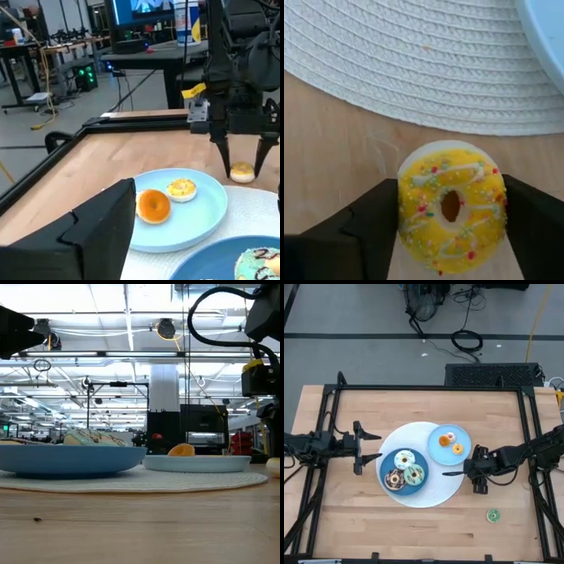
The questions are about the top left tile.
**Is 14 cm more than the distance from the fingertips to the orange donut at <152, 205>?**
No.

